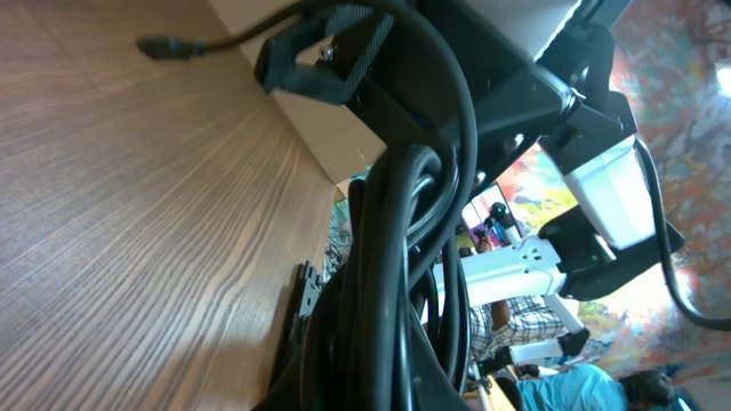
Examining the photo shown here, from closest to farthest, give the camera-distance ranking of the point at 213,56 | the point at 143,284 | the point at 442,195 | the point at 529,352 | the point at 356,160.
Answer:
the point at 442,195
the point at 143,284
the point at 213,56
the point at 356,160
the point at 529,352

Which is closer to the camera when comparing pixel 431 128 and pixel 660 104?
pixel 431 128

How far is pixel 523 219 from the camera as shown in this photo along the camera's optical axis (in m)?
2.52

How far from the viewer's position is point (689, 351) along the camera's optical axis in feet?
9.66

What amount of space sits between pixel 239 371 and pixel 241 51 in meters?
0.68

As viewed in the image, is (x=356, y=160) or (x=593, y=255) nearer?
(x=593, y=255)

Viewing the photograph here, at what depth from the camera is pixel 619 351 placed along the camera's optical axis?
298.4 centimetres

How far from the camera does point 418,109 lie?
169 mm

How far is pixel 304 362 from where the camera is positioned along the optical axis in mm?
68

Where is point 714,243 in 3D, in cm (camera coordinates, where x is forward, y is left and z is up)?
(263.6, -250.5, -26.7)

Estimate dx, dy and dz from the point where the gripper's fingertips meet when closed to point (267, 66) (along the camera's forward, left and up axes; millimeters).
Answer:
(18, 29, 77)

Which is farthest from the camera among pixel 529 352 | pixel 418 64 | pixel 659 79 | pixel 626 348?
pixel 626 348

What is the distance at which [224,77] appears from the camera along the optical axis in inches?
26.96

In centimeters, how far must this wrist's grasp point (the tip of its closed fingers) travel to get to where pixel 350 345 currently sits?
2.9

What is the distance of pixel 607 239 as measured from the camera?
0.39 meters

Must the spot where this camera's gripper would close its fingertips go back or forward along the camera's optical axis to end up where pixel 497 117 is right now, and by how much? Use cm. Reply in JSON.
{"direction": "forward", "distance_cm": 4.3}

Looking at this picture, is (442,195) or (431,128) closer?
(442,195)

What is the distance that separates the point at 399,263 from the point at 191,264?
0.39 metres

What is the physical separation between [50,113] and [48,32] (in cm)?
10.6

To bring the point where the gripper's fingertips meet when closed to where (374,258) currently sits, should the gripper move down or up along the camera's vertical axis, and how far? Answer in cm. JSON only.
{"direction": "up", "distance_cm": 2.4}

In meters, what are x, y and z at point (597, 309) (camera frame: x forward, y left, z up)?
(2.832, -1.787, -0.797)

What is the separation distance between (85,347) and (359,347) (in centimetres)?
30.5

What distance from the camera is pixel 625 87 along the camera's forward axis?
2.17m

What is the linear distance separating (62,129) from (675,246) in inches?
24.21

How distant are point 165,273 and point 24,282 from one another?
0.386ft

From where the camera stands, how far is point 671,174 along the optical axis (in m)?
2.41

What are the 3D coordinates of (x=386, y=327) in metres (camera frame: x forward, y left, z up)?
(0.066, -0.004, -0.021)
